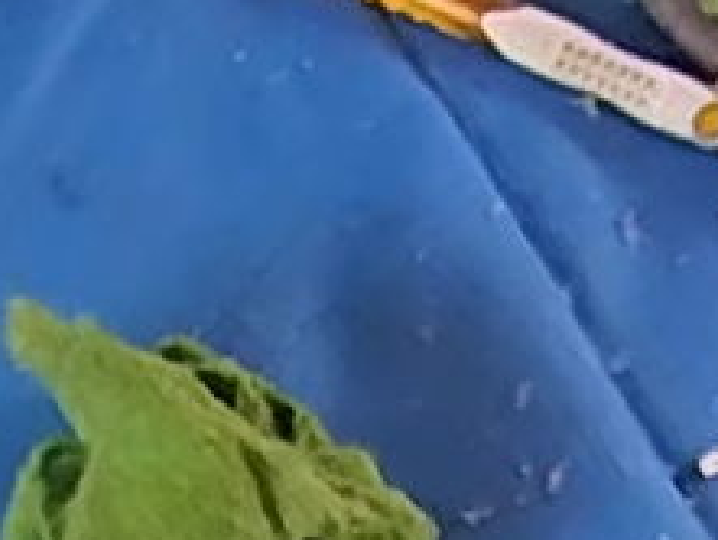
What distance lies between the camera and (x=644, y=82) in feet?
1.304

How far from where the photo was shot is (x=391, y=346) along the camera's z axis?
1.200 feet

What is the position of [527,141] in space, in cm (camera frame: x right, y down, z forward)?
(3.5, -2.7, 39.5)

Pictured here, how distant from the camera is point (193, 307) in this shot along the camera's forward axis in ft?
1.204

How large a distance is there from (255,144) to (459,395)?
0.234ft

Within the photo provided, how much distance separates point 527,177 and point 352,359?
0.058 meters

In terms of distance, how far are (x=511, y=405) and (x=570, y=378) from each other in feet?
0.045

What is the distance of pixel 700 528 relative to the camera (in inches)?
13.75

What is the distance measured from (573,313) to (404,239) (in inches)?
1.45

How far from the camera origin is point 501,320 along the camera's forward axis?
0.370 metres

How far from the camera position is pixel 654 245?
38.5 cm

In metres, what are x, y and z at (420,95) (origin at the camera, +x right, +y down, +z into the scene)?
(0.013, -0.037, 0.399)

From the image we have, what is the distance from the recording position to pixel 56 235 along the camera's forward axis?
1.214 ft

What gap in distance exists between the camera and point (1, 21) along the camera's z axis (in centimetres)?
39.8

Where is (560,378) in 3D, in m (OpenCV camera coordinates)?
(0.039, 0.021, 0.363)

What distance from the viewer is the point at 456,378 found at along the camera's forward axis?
0.363 metres
